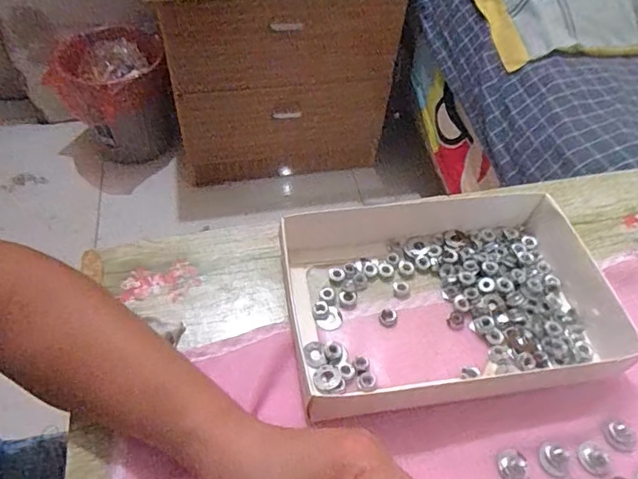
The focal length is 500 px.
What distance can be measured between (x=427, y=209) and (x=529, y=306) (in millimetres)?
101

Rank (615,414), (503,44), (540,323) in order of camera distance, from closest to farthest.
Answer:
1. (615,414)
2. (540,323)
3. (503,44)

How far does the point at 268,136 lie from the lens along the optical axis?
954mm

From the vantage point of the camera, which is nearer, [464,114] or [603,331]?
[603,331]

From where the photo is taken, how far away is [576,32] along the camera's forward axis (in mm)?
759

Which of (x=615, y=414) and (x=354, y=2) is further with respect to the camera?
(x=354, y=2)

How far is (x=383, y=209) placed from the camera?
378 millimetres

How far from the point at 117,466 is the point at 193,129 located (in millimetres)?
726

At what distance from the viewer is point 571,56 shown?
729mm

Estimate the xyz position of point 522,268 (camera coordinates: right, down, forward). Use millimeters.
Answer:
(152, 21, 376)

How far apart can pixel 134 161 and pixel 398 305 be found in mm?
805

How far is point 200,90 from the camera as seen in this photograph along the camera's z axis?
87.5 centimetres

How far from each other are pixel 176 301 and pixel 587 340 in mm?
285

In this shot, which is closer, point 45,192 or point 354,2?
point 354,2

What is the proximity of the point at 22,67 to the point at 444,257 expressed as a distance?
105.9 cm

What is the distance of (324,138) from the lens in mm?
973

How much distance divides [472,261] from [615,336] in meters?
0.103

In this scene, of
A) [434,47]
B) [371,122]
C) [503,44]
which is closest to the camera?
[503,44]

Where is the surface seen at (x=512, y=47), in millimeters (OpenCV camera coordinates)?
(291, -289, 749)

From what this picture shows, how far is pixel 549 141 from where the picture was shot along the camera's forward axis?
0.657 metres

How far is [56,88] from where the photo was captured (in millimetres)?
1040

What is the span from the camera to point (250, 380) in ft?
1.042

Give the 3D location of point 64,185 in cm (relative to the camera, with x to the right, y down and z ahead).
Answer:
(-54.1, -11.5, 103.8)
